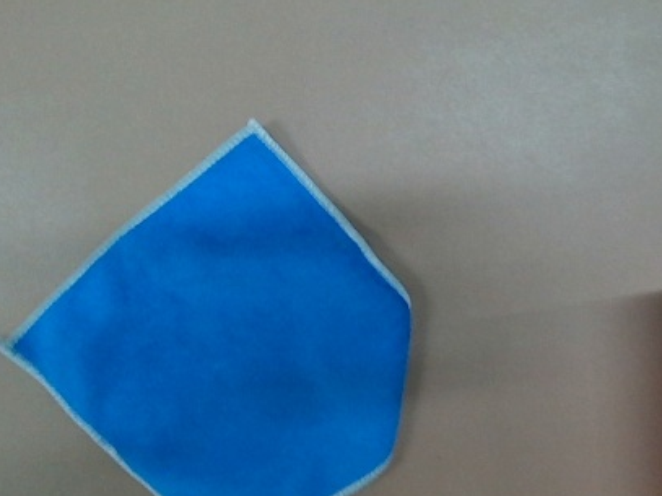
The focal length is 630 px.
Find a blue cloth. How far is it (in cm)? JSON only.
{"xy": [226, 343], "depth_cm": 42.5}
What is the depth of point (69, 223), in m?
0.41
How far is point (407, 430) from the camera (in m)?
0.44
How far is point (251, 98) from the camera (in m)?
0.39
